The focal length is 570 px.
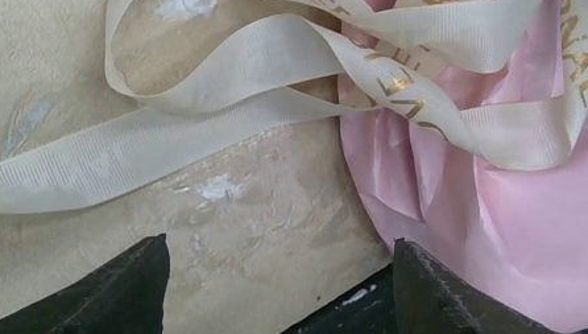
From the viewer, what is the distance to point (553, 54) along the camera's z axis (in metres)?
0.18

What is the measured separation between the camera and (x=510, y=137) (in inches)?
7.11

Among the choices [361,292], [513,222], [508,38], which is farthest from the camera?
[361,292]

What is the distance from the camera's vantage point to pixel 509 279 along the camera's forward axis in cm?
20.1

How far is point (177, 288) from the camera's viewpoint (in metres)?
0.21

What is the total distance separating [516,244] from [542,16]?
0.262 ft

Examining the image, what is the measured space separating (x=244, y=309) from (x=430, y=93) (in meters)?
0.12

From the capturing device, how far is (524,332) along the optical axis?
86 millimetres

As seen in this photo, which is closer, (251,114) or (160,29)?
(160,29)

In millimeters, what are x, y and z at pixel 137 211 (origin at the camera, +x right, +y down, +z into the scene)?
(-54, 16, 200)

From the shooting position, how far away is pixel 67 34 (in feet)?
0.58

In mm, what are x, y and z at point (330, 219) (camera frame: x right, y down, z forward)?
(16, 23, 244)

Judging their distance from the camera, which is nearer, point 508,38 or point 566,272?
point 508,38

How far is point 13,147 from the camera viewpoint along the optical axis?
0.577 feet

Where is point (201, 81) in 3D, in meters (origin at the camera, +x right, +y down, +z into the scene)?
(-0.031, -0.029, 0.192)

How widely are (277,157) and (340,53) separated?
0.06 meters

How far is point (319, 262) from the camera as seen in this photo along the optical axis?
245 mm

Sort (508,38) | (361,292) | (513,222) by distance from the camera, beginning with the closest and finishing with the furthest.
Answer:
(508,38)
(513,222)
(361,292)

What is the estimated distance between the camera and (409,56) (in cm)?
18.6

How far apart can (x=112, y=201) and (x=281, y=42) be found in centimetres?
7.9

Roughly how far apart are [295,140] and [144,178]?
0.06 m

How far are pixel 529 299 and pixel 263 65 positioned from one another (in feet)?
0.42

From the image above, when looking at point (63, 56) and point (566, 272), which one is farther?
point (566, 272)
